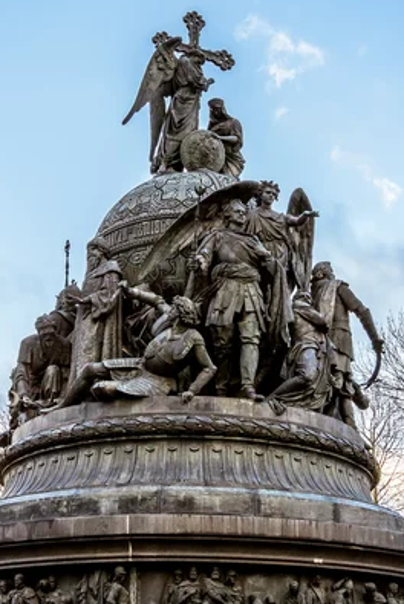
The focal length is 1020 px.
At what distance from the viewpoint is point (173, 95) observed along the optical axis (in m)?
16.1

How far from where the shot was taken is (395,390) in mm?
24207

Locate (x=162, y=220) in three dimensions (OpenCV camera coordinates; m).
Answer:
(-0.53, -1.09, 13.77)

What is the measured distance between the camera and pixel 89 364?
11.2m

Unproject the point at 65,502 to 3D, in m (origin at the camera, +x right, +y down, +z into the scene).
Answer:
(-1.30, 1.90, 9.80)

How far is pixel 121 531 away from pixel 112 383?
80.6 inches

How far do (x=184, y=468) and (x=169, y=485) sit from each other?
1.59 ft

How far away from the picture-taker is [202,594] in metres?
9.07

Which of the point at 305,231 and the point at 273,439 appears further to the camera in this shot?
the point at 305,231

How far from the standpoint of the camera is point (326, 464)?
11005 millimetres

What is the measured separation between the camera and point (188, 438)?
10361 millimetres

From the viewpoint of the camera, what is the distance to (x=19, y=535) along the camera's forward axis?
373 inches

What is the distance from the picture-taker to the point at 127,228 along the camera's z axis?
14.0m

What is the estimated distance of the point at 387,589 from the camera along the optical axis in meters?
10.0

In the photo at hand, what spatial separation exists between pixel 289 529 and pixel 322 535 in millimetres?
343

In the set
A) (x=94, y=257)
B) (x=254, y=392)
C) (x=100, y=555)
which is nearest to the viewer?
(x=100, y=555)

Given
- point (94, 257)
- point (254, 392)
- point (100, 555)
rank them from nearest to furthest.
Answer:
point (100, 555) < point (254, 392) < point (94, 257)

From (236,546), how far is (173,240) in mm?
4629

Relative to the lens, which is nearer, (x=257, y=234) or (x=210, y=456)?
(x=210, y=456)

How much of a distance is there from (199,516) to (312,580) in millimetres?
1282

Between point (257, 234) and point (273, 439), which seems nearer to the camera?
point (273, 439)

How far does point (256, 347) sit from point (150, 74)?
655 cm

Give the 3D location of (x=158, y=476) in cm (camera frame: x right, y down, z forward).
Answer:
(-42, 169, 1004)
